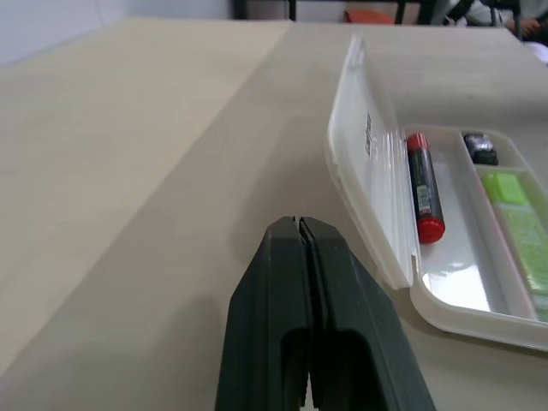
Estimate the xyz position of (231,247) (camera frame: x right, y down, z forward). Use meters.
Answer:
(-0.024, 0.025, 0.202)

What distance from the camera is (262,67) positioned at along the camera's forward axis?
0.472 metres

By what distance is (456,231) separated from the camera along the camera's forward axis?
0.202m

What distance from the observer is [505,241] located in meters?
0.190

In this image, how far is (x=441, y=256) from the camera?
187 millimetres

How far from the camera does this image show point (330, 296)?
0.204 ft

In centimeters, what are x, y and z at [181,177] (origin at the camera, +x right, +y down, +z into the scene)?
(-7.2, -2.3, 26.7)

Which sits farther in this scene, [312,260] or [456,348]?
[456,348]

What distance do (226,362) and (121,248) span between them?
0.174 meters

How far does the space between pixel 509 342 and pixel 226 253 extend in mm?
143

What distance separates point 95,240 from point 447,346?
0.676ft

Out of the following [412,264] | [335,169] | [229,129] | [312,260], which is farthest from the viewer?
[229,129]

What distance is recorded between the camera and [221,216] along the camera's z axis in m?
0.226

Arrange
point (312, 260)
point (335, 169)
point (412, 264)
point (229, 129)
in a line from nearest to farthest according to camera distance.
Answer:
point (312, 260) < point (335, 169) < point (412, 264) < point (229, 129)

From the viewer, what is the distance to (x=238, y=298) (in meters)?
0.065

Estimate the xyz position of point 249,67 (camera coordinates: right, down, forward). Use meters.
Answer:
(-0.032, -0.196, 0.474)

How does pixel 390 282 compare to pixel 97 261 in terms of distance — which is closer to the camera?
pixel 390 282

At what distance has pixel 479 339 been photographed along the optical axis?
149 mm

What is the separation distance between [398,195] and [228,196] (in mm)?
115

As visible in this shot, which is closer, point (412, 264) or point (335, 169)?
point (335, 169)

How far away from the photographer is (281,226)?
82 millimetres

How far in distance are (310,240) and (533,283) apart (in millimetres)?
146

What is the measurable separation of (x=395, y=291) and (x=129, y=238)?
0.531 feet
